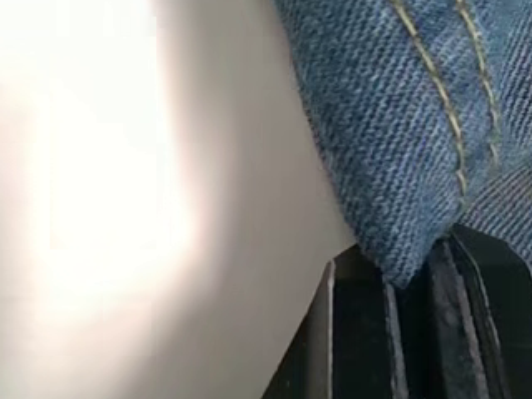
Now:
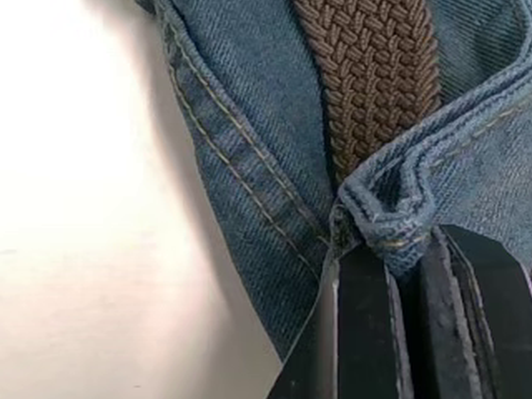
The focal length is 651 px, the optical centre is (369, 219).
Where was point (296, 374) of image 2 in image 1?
on the gripper
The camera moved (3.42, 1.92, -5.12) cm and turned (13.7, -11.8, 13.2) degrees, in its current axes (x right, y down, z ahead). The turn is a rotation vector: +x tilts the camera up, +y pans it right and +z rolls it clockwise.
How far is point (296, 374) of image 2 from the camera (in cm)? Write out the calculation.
Same point in image 1: it moves with the camera, so can't triangulate
Estimated depth ≈ 6.5 cm
